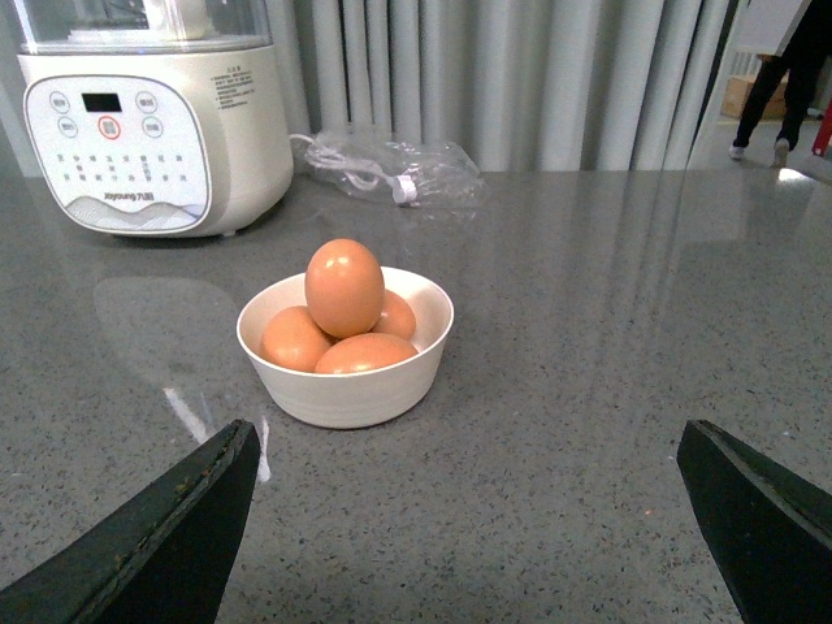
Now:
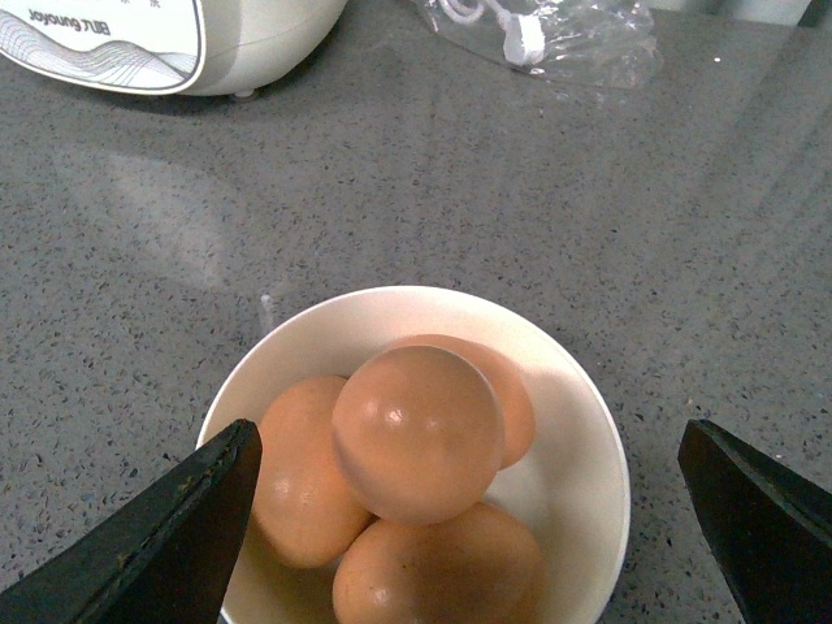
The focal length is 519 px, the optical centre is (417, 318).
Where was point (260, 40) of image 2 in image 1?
[241, 197]
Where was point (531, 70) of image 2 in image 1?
[411, 204]
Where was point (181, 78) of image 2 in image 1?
[195, 219]
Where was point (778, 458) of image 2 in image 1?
[564, 337]
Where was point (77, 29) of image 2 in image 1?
[133, 199]
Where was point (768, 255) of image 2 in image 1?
[560, 264]
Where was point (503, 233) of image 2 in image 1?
hidden
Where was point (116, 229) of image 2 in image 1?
[158, 299]
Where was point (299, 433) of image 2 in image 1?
[291, 316]
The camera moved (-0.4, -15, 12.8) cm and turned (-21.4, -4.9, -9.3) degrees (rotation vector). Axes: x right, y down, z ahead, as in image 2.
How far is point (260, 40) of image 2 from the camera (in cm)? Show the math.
Same point in image 1: (241, 197)
Lens distortion: small
Corrected for the turn = (241, 197) rotated by (21.4, 4.9, 9.3) degrees = (304, -62)
Disparity in y = -62 − 40 = -102 px
Pixels from centre = -62 − 318 = -380 px
Depth = (focal length × move down − pixels from centre × move ahead) / disparity = (519 × (-15) − (-380) × 12.8) / (-102) = (-7785 − (-4864)) / (-102) = -2921 / (-102) = 28.6 cm
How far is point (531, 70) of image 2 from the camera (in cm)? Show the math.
Same point in image 1: (411, 204)
Lens distortion: small
Corrected for the turn = (411, 204) rotated by (21.4, 4.9, 9.3) degrees = (498, -25)
Disparity in y = -25 − 70 = -95 px
Pixels from centre = -25 − 318 = -343 px
Depth = (focal length × move down − pixels from centre × move ahead) / disparity = (519 × (-15) − (-343) × 12.8) / (-95) = (-7785 − (-4390.4)) / (-95) = -3394.6 / (-95) = 35.7 cm
